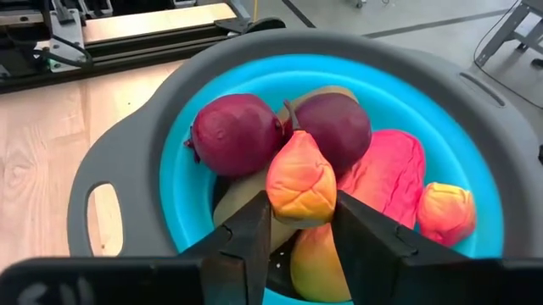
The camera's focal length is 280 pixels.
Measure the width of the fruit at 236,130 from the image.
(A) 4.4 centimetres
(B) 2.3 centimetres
(A)
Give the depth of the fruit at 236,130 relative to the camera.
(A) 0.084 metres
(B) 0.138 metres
(B)
